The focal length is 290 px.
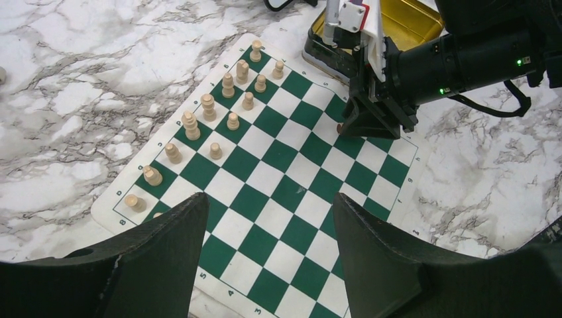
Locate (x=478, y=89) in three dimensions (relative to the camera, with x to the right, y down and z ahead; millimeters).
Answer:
(330, -123, 483)

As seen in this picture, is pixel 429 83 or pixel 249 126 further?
pixel 249 126

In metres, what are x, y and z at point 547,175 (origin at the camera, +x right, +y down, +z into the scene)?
(0.417, 0.020, 0.449)

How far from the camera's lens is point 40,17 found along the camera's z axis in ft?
1.30

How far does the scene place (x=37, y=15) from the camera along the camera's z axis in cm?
39.6

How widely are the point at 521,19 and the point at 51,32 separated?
1.759ft

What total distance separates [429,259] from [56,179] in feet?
1.31

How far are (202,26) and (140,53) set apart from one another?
99mm

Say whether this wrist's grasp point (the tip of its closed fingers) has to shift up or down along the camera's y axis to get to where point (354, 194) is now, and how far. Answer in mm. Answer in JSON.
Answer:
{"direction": "down", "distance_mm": 24}

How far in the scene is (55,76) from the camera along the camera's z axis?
0.37 m

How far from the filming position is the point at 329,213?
0.37 m

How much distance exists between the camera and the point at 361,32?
0.784 feet

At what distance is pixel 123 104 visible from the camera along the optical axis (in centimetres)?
37.4

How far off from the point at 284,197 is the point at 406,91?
0.19m

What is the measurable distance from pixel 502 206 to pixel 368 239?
0.45 m

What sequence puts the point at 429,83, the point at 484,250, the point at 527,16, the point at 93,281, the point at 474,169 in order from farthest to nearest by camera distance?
the point at 474,169
the point at 484,250
the point at 429,83
the point at 527,16
the point at 93,281

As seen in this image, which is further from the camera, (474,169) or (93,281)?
(474,169)

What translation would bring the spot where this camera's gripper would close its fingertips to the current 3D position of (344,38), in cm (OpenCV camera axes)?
(5.9, -12.5, 9.7)

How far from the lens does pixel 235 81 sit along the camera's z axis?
1.345 ft

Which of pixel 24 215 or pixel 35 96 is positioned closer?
pixel 24 215

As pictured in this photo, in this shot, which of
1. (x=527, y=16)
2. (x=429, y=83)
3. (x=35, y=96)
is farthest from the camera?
(x=35, y=96)

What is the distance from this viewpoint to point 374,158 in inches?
15.98

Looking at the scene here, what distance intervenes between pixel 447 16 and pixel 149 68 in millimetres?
360

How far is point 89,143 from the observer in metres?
0.35

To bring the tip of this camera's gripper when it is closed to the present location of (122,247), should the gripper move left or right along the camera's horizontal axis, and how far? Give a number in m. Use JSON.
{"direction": "left", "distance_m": 0.037}

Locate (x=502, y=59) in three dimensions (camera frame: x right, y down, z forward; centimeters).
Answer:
(17.7, -8.3, 22.9)

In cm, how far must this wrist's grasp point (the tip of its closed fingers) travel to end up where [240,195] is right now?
21.6
